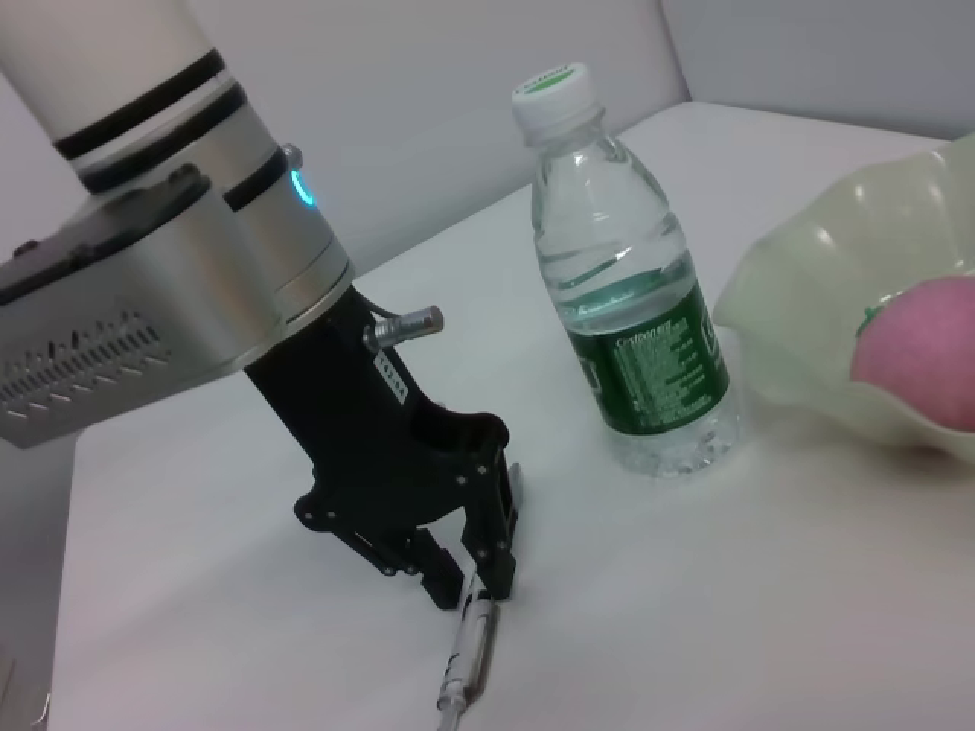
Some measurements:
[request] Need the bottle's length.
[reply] 17.9 cm
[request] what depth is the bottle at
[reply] 35.9 cm
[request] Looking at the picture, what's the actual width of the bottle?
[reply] 5.7 cm
